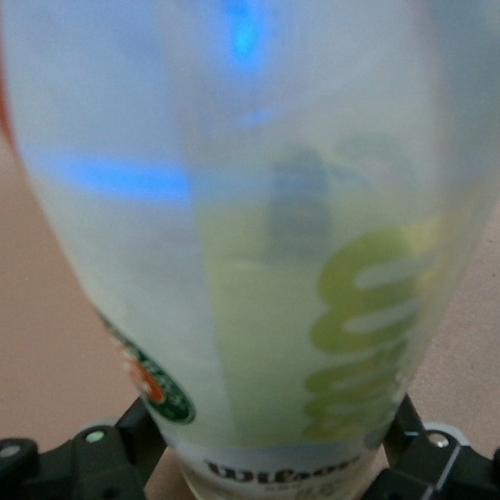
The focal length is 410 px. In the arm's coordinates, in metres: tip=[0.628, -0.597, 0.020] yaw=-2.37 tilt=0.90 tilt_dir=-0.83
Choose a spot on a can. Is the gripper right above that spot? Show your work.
Can: pixel (280, 260)
Spot straight below the gripper: (279, 426)
Gap right in the image ~ 0.004 m
Gap up in the image ~ -0.035 m, ignoring height (the point only appears above the landing spot because of the viewpoint)
Image right, in the arm's axes = (cos(yaw), sin(yaw)) = (cos(-2.37), sin(-2.37)) = (-0.717, -0.697)
Image up, in the arm's axes = (-sin(yaw), cos(yaw)) = (0.697, -0.717)
Move = gap right * image right + gap up * image up = 0.004 * (-0.717, -0.697) + (-0.035) * (0.697, -0.717) = (-0.027, 0.022) m
Target = tip + move = (0.628, -0.597) + (-0.027, 0.022) = (0.601, -0.575) m
Length of the move = sqrt((-0.027)**2 + 0.022**2) = 0.035 m
Lined up (within 0.02 m)? 0.035 >= 0.02, so no
